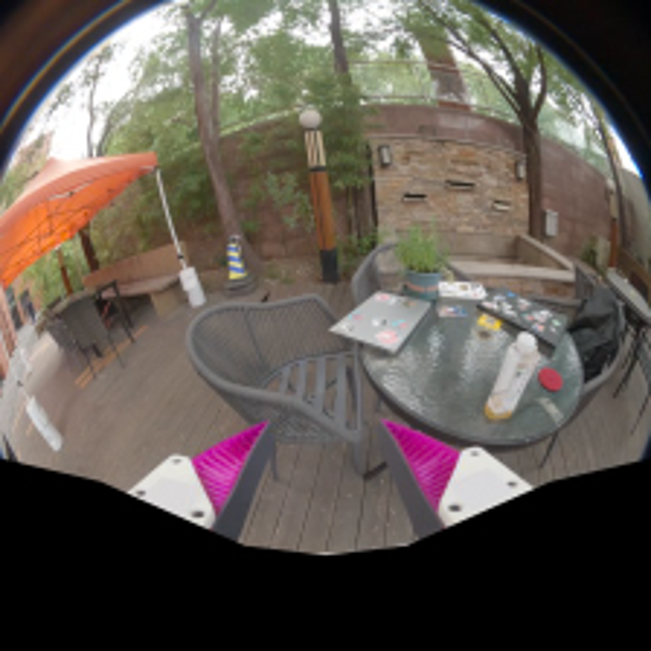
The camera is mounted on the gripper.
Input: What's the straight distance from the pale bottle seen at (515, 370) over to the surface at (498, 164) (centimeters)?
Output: 390 cm.
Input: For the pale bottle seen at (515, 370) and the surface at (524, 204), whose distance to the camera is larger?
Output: The surface at (524, 204).
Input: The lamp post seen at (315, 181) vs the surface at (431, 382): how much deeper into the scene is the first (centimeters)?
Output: 178 cm.
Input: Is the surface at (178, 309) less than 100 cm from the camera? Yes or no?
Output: No.
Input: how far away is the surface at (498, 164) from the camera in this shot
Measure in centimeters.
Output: 247 cm.
